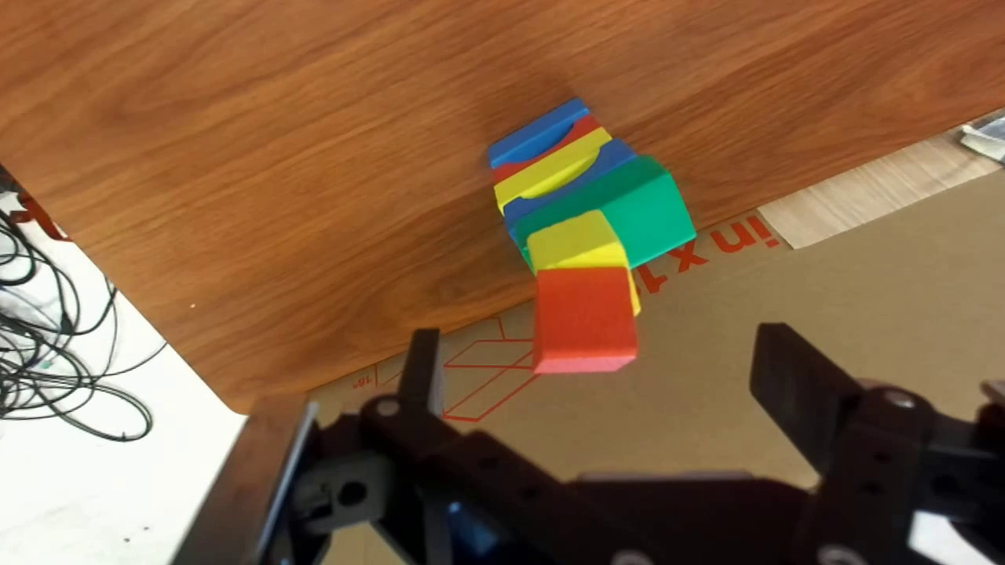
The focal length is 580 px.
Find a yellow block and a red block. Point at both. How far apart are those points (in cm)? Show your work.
Yellow block: pixel (563, 165), depth ≈ 27.1 cm
Red block: pixel (584, 318), depth ≈ 17.9 cm
Difference across the image ≈ 6.7 cm
Depth difference = 27.1 − 17.9 = 9.2 cm
Total distance = √(difference across the image² + depth difference²) = √(6.7² + 9.2²) = 11.4 cm
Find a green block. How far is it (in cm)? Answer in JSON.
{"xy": [637, 198], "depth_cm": 20.9}
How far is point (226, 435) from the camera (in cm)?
141.5
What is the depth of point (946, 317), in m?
0.311
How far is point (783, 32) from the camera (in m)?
0.322
